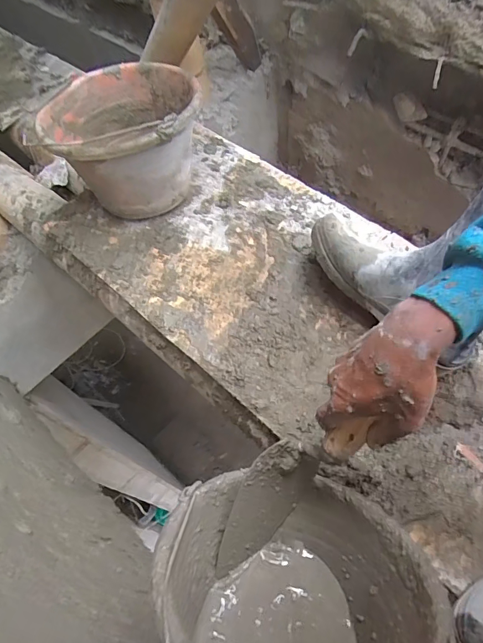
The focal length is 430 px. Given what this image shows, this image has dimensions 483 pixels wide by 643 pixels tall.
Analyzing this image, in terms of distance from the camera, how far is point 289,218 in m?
0.703

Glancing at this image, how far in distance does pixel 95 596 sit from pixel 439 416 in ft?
1.490

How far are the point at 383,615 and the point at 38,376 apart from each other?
3.088ft

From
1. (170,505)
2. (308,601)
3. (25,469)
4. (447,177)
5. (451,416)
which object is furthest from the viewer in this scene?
(170,505)

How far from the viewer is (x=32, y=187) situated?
79.2 centimetres

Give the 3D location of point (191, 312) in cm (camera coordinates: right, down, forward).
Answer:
(-7.3, -1.3, 62.7)

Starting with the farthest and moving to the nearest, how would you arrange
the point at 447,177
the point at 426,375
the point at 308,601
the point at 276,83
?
the point at 276,83 → the point at 447,177 → the point at 308,601 → the point at 426,375

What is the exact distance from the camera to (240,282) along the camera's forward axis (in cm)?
65.0

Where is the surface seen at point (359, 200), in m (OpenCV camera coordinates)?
(0.332, -0.343, 1.200)

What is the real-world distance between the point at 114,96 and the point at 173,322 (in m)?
0.399

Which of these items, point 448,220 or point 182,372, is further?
point 448,220

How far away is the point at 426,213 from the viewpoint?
3.593 ft

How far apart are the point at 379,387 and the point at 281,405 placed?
24.2 cm

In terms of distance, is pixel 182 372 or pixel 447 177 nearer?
pixel 182 372

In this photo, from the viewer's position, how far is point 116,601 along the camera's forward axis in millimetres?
508

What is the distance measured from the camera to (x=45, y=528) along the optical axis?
1.685ft

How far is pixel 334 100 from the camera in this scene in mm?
1020

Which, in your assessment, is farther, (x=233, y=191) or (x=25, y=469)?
(x=233, y=191)

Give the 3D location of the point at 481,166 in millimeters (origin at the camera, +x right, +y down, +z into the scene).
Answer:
(549, -354, 972)

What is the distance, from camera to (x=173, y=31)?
77.2cm

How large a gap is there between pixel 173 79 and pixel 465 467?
0.689 metres

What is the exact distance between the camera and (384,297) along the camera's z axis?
0.545 m

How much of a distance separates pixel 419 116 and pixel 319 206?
17.84 inches
